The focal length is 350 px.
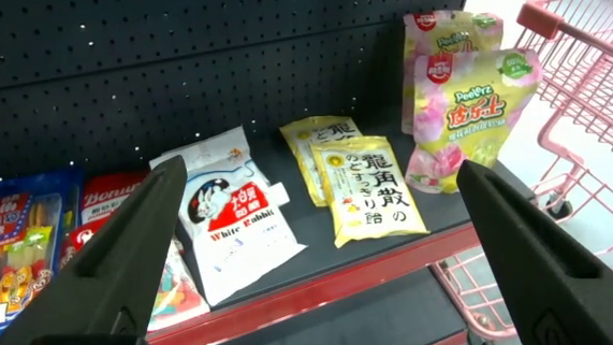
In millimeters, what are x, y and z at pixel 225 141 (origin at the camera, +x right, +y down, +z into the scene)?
(-119, -46, 518)

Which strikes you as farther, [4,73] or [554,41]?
[554,41]

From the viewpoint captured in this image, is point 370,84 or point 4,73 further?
point 370,84

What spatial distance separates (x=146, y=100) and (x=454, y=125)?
43.3 centimetres

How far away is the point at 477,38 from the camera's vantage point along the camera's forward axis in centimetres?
57.4

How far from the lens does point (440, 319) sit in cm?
80.2

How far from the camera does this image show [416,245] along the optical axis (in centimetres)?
48.4

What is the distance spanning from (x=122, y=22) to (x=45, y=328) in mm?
459

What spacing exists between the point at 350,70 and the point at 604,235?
122.2cm

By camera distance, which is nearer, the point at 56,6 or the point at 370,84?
the point at 56,6

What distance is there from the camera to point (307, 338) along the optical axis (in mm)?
762

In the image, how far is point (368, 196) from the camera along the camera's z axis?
50.0 centimetres

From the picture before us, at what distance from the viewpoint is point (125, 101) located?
49.0 cm

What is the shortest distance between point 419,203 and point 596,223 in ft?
3.797

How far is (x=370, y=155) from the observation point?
563 mm

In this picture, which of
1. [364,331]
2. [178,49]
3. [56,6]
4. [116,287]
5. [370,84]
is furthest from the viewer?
[364,331]

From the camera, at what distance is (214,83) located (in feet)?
1.726

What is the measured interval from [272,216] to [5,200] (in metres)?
0.366

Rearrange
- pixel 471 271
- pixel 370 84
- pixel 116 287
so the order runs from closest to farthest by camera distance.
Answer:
pixel 116 287 → pixel 370 84 → pixel 471 271

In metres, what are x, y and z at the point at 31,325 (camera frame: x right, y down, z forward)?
(-0.051, 0.028, 0.063)

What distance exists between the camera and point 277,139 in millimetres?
615

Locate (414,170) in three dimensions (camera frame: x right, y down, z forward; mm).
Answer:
(163, -3, 532)

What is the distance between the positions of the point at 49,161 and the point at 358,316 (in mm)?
672
